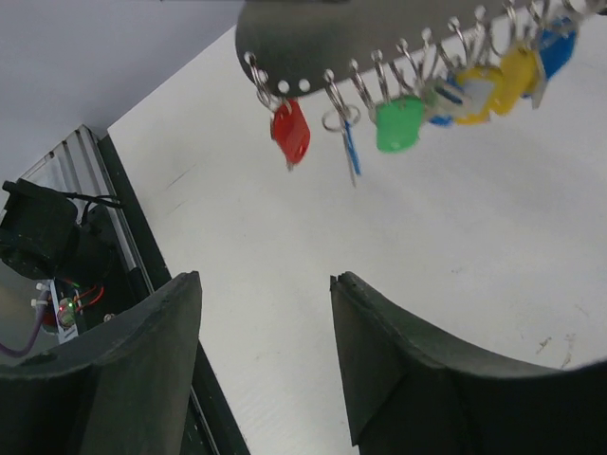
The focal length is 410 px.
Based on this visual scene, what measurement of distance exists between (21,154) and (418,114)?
2.313ft

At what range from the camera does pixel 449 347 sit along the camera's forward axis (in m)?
0.08

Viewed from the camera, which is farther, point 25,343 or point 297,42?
point 25,343

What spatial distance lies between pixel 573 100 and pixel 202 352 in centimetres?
41.2

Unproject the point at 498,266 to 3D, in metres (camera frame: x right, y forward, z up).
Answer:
(0.154, 0.338, -0.031)

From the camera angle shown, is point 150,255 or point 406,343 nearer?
point 406,343

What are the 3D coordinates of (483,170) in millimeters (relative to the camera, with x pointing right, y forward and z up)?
(161, 382, 52)

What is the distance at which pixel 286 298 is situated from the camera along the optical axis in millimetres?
389

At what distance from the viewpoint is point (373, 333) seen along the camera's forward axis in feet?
0.31

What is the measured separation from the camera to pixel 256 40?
6.31 inches

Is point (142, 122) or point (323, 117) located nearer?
point (323, 117)

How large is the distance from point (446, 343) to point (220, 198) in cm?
41.9

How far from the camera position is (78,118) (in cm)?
64.8

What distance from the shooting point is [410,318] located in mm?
100

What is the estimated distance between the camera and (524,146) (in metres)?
0.38

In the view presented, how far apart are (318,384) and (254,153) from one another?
0.28m

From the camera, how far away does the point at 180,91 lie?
61.3 centimetres
